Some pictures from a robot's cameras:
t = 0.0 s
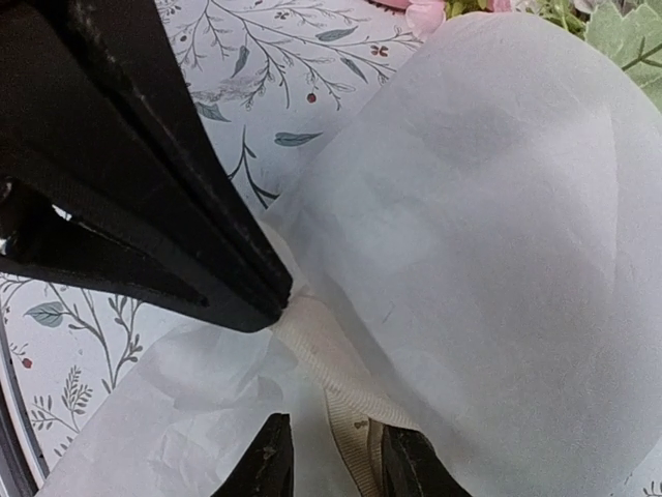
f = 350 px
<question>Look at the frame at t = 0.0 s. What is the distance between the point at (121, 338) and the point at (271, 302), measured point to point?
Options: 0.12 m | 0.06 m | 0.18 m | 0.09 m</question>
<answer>0.12 m</answer>
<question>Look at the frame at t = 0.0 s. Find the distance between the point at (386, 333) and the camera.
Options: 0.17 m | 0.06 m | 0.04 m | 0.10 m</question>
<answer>0.10 m</answer>
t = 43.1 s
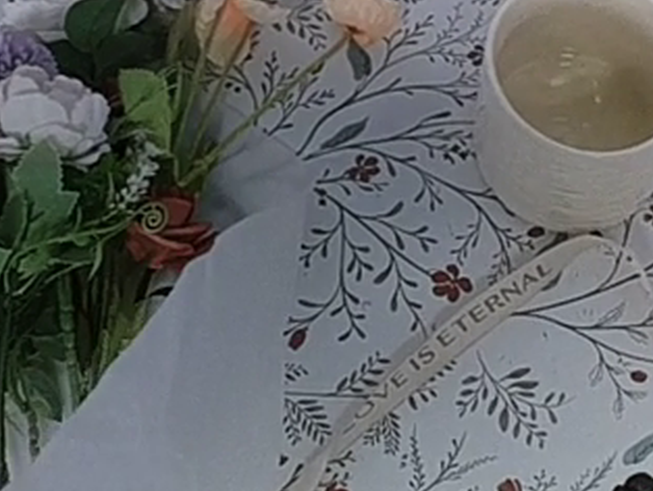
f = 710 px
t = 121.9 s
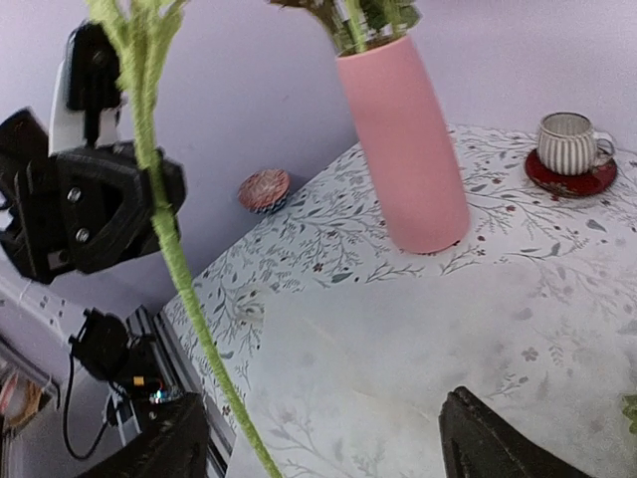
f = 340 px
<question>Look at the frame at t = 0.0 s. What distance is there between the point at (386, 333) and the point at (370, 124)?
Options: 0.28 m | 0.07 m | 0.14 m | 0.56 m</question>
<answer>0.07 m</answer>
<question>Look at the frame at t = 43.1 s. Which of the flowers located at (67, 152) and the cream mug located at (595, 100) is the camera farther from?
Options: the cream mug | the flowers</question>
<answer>the cream mug</answer>
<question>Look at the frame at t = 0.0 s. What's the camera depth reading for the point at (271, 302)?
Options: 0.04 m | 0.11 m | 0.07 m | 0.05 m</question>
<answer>0.07 m</answer>
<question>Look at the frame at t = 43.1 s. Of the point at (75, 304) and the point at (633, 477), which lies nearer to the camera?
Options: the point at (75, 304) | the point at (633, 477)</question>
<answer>the point at (633, 477)</answer>
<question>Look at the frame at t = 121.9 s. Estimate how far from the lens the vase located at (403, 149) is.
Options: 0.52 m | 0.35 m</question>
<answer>0.35 m</answer>
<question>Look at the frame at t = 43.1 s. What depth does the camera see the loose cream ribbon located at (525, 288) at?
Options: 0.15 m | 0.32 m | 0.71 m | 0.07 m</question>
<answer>0.32 m</answer>
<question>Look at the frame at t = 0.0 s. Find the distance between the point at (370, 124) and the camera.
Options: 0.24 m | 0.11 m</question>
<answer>0.11 m</answer>
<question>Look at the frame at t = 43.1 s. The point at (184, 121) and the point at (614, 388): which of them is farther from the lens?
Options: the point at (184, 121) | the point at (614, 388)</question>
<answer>the point at (184, 121)</answer>
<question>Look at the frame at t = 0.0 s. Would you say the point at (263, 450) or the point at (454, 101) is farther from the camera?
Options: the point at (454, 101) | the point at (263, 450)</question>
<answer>the point at (454, 101)</answer>
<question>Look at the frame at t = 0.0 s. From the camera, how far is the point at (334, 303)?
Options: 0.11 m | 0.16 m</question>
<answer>0.11 m</answer>
